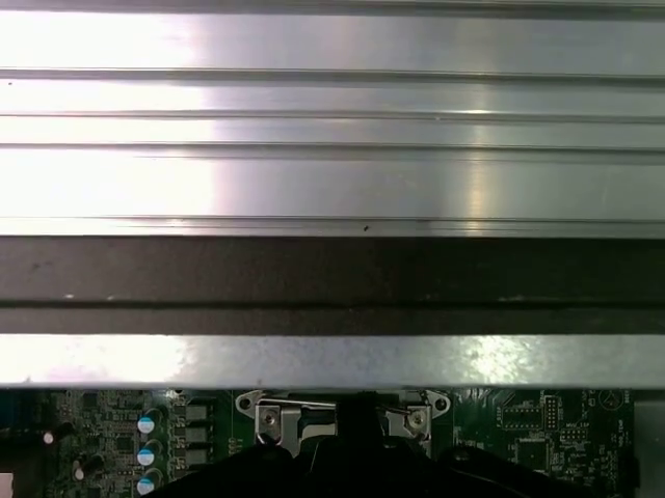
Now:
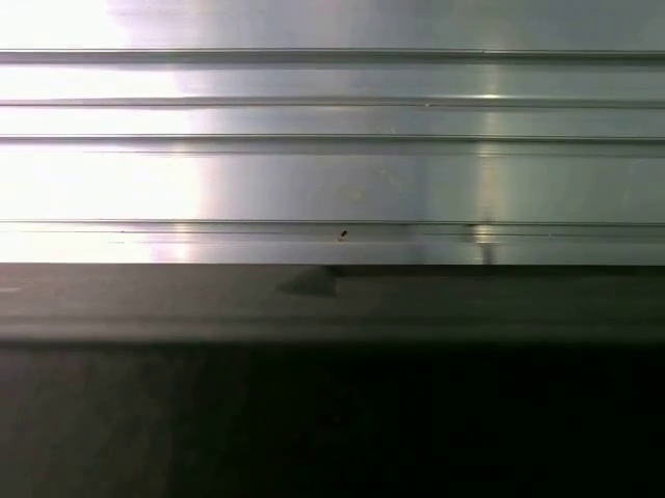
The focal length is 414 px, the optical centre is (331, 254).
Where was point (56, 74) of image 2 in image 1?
[100, 87]
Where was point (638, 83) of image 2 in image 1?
[611, 103]
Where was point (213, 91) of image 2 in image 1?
[241, 105]
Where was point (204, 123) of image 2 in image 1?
[232, 133]
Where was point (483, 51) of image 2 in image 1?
[479, 73]
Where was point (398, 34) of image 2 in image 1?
[405, 57]
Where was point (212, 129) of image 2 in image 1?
[239, 138]
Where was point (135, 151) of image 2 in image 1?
[169, 157]
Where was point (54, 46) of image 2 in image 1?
[99, 62]
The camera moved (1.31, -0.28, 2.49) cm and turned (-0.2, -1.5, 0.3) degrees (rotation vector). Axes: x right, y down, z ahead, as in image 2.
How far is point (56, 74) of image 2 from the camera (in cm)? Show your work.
Same point in image 1: (100, 87)
Lens distortion: small
With the camera's turn undone = (100, 87) rotated by (0.2, 1.5, -0.3) degrees = (113, 89)
Shift in x = 113 − 56 = 57 px
Pixels from centre = 113 − 331 = -218 px
Depth = (focal length × move right − pixels from centre × move ahead) / shift = (414 × 1.31 − (-218) × 2.49) / 57 = (542.34 − (-542.82)) / 57 = 1085.16 / 57 = 19.0 cm
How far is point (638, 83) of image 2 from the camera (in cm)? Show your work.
Same point in image 1: (611, 103)
Lens distortion: small
With the camera's turn undone = (611, 103) rotated by (0.2, 1.5, -0.3) degrees = (627, 97)
Shift in y = 97 − 83 = 14 px
Pixels from centre = 97 − 254 = -157 px
Depth = (focal length × move down − pixels from centre × move ahead) / shift = (414 × (-0.28) − (-157) × 2.49) / 14 = (-115.92 − (-390.93)) / 14 = 275.01 / 14 = 19.6 cm
